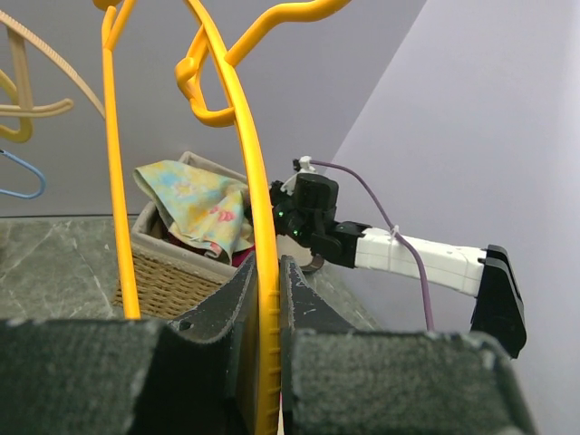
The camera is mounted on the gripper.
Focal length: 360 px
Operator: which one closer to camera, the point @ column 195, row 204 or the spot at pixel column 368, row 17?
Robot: point @ column 195, row 204
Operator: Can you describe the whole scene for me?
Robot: Large yellow plastic hangers and a beige one hang close to the camera, above the dark gripper at the bottom. Behind them, a lined wicker basket holding patterned cloth sits on a grey surface against plain walls. A black and white robot arm with a purple cable reaches in from the right.
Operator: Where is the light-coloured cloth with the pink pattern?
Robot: In the lined wicker basket
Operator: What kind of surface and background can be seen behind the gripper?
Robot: There is a grey, stone-like surface with plain grey walls behind it.
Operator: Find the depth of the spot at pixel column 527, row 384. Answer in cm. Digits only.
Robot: 75.9
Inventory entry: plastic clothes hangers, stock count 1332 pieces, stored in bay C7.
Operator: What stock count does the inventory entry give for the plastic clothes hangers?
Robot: The entry gives a stock count of 1332 pieces.
